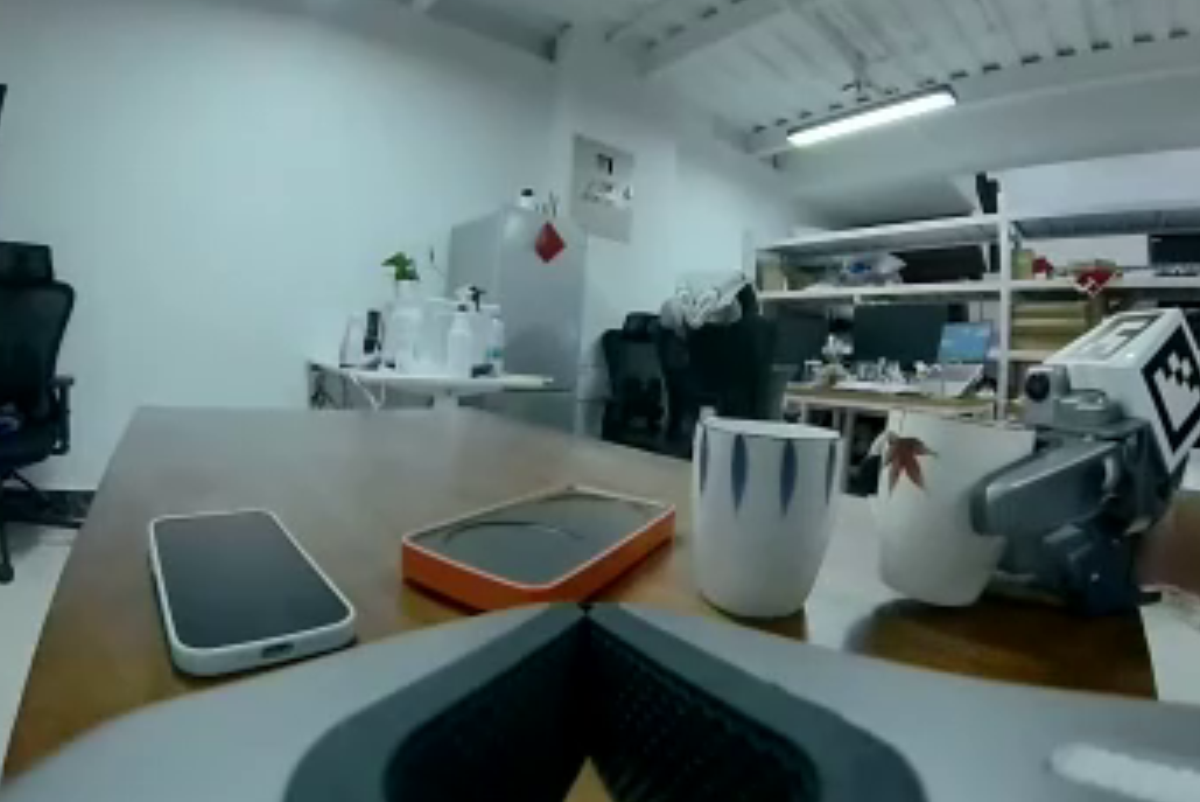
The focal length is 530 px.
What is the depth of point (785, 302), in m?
4.02
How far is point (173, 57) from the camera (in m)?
1.95
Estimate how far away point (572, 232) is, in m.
2.65
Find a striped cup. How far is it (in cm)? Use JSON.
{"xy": [767, 516], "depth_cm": 24.4}
